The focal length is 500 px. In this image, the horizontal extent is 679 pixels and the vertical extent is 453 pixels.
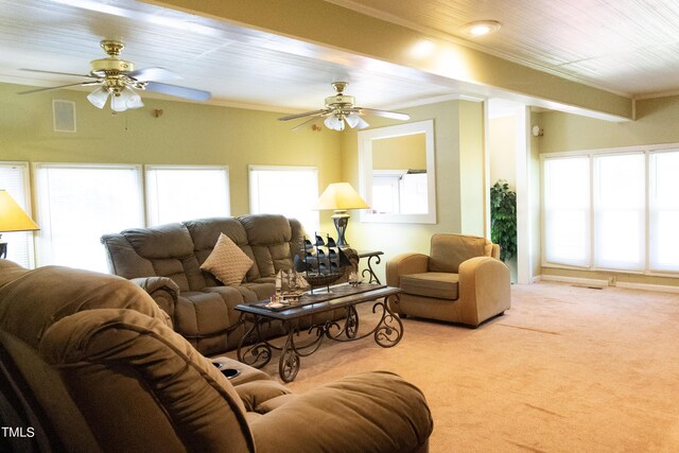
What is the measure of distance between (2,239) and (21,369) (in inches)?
143

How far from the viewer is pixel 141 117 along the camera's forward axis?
5.28 m

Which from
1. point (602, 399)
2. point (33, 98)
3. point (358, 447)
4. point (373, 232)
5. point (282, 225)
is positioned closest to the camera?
point (358, 447)

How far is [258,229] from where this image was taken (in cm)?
541

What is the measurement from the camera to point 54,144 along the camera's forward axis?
4715mm

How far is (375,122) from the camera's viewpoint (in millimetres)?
6871

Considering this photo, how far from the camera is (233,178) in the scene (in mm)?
6090

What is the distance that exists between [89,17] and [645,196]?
6.55 meters

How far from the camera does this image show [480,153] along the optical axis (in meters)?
6.23

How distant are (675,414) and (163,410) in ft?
9.66

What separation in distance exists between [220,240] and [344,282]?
1.32 meters

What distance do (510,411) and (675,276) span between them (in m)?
4.69

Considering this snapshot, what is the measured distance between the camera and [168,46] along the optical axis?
377cm

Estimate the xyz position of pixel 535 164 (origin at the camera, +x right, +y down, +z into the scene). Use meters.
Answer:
(2.88, -0.91, 7.38)

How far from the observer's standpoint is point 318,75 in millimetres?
4789

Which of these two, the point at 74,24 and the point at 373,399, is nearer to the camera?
the point at 373,399

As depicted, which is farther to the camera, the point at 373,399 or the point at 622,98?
the point at 622,98

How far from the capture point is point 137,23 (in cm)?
323

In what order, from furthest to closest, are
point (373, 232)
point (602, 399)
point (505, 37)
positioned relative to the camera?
point (373, 232) > point (505, 37) > point (602, 399)

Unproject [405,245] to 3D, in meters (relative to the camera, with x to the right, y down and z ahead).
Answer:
(0.87, 0.25, 6.62)

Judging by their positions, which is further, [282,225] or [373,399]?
[282,225]

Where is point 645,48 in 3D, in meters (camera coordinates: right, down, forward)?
(2.56, -1.49, 4.20)

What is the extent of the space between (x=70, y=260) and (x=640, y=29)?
5254 mm
